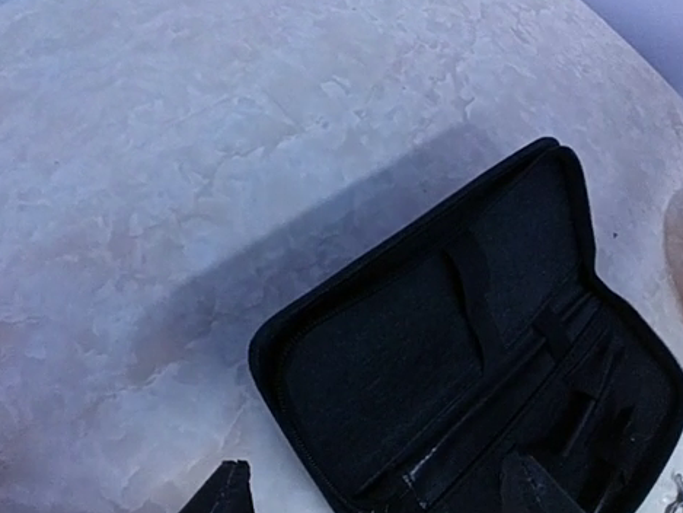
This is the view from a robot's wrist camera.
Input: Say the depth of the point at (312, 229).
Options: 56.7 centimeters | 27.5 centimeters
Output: 27.5 centimeters
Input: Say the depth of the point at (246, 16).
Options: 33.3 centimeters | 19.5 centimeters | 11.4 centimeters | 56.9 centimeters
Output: 33.3 centimeters
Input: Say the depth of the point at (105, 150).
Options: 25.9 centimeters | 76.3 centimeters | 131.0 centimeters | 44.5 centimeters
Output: 25.9 centimeters
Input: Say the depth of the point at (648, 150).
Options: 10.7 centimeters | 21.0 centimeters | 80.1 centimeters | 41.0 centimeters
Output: 41.0 centimeters
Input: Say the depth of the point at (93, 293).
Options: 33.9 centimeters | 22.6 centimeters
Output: 22.6 centimeters
